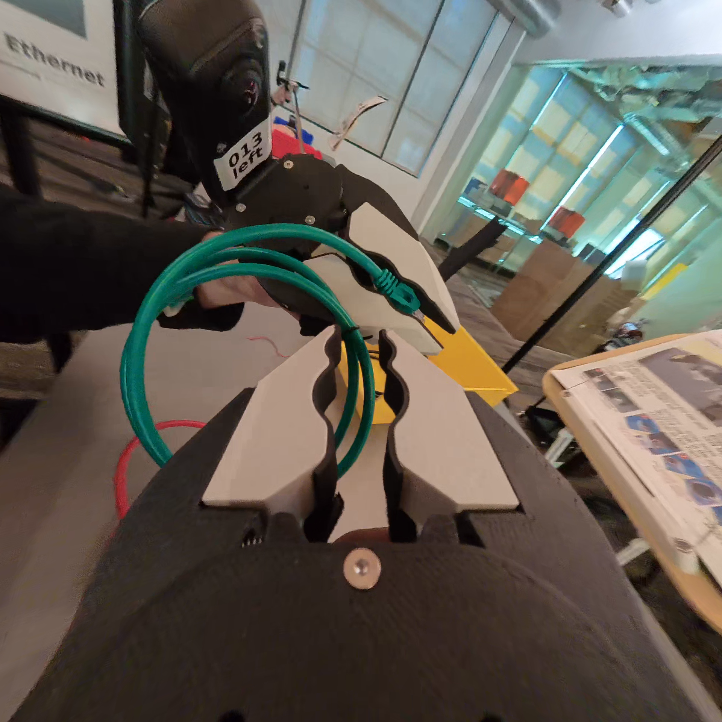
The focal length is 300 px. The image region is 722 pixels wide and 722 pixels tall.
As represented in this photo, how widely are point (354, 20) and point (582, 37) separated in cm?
255.1

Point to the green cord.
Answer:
(250, 269)

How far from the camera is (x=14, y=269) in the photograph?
0.23 m

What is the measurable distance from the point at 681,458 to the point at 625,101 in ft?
19.67

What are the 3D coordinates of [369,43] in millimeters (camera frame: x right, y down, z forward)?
(107, -4020, 3839)

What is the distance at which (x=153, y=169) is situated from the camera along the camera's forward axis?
1735 millimetres

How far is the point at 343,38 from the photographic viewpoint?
376.5 cm

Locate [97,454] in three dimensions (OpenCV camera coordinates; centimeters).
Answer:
(-25.4, 9.0, 29.1)

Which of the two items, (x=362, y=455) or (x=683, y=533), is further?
(x=362, y=455)

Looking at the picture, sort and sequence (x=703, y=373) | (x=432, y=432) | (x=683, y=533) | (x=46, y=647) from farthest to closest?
(x=703, y=373), (x=683, y=533), (x=46, y=647), (x=432, y=432)

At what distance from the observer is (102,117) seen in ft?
1.16

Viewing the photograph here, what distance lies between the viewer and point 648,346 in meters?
0.44

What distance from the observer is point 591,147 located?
16.097 ft

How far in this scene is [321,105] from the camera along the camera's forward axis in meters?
4.14

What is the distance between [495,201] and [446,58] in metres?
1.98

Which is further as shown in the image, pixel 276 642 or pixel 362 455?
pixel 362 455

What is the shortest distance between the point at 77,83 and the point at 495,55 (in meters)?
5.78

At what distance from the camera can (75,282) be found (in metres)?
0.24
